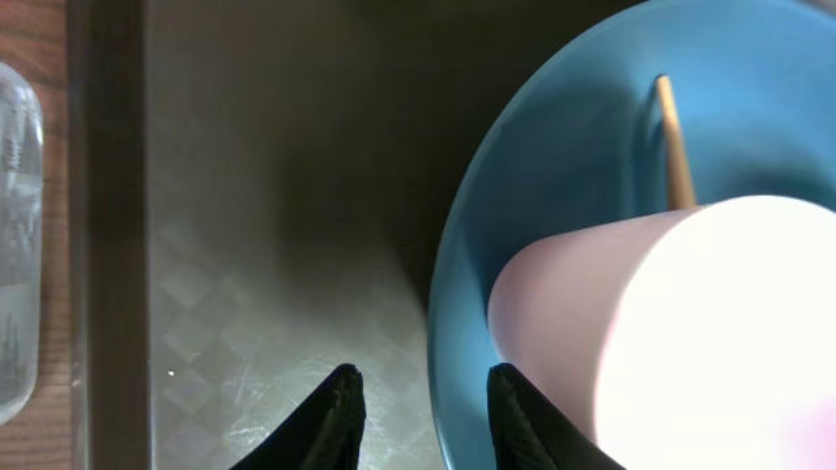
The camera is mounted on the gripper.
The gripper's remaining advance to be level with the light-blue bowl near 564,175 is 7.6 cm.
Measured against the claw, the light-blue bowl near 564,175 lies right.
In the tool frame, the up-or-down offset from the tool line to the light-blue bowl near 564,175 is 2.4 cm up.
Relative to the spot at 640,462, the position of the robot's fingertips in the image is higher.
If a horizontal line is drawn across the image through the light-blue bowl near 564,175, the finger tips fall below it.
